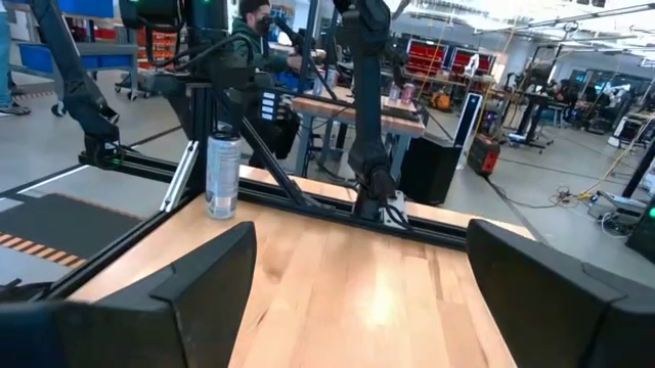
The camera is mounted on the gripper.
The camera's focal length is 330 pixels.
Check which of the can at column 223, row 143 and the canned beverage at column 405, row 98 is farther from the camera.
canned beverage
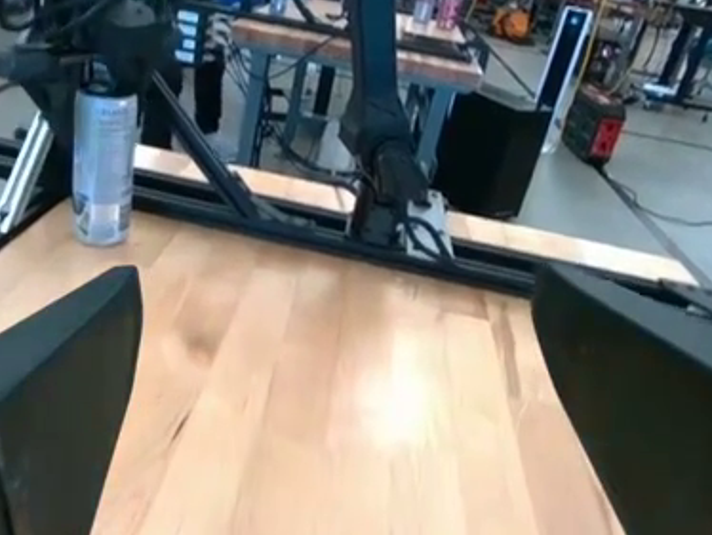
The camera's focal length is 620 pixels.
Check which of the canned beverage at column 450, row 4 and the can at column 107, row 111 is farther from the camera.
canned beverage
